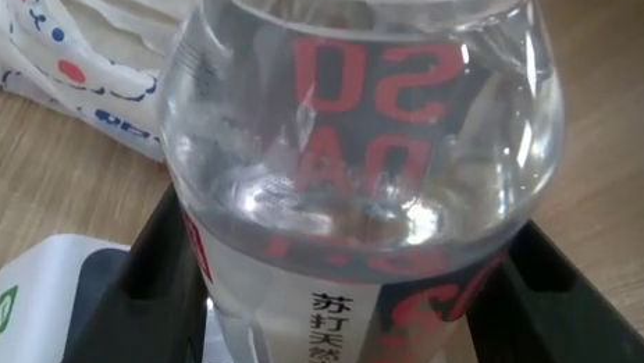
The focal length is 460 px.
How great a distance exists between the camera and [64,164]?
0.241 m

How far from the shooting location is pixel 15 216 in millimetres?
211

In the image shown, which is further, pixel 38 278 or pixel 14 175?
pixel 14 175

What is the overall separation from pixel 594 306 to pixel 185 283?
0.071 meters

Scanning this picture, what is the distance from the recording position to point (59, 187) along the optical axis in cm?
23.2

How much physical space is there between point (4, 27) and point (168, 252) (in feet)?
0.652

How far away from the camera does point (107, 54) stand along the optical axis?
0.967ft

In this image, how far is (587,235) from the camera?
0.310 metres

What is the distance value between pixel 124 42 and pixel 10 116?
102 mm

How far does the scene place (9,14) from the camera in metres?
0.203

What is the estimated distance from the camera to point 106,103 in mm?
230

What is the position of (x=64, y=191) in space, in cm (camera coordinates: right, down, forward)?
(-13.9, 0.5, 23.4)

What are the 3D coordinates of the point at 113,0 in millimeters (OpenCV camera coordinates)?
(-150, -130, 314)

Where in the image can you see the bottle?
(363,171)

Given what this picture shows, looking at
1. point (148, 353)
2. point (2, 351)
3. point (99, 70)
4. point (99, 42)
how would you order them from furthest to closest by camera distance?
1. point (99, 42)
2. point (99, 70)
3. point (2, 351)
4. point (148, 353)

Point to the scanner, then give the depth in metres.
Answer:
(29, 337), 0.143 metres

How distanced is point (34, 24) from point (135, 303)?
0.585ft

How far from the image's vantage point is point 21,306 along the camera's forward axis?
0.148 meters

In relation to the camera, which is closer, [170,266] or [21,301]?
[170,266]
